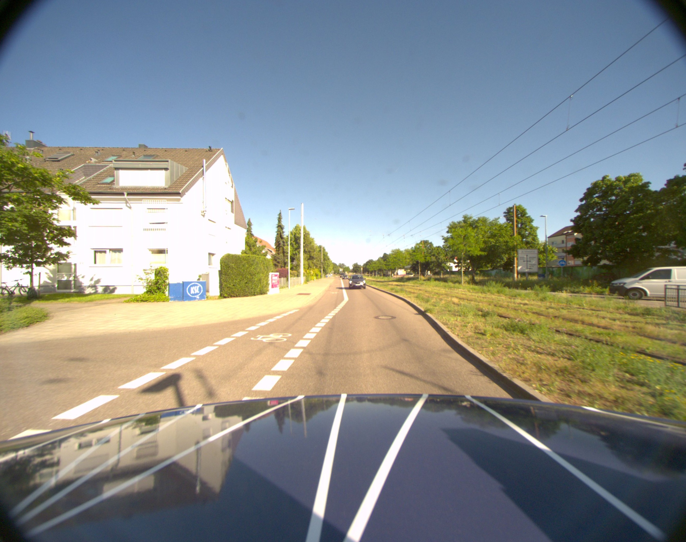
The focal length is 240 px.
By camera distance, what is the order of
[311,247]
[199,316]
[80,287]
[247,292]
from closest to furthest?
[199,316]
[247,292]
[80,287]
[311,247]

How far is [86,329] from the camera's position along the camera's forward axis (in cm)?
762

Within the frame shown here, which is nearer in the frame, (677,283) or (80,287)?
(677,283)

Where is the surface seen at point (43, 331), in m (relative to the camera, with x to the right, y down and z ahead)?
(-9.15, 1.75, 7.32)

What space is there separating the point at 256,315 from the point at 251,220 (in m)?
33.3

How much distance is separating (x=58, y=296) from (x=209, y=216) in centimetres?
1019

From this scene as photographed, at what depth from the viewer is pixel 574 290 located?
20.0 metres

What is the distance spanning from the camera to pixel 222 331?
7.38 m

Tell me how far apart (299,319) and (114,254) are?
54.5ft

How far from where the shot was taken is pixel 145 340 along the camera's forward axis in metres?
6.50

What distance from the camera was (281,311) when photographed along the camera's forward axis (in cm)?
1146

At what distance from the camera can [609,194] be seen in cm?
2254

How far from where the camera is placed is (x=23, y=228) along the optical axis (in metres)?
8.61

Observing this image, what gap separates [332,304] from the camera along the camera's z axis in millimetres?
13855

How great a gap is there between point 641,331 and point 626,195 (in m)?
23.4

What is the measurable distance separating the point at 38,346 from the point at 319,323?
7.19 meters

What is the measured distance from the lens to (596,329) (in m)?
7.30

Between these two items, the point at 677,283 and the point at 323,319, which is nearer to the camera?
the point at 323,319

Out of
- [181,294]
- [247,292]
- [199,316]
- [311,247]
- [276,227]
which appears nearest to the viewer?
[199,316]

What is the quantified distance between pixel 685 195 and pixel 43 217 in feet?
129

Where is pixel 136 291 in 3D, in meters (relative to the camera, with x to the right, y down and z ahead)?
(-14.32, 1.22, 16.63)

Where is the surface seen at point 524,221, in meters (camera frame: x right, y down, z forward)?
(27.64, -8.01, 36.98)

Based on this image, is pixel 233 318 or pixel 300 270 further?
pixel 300 270
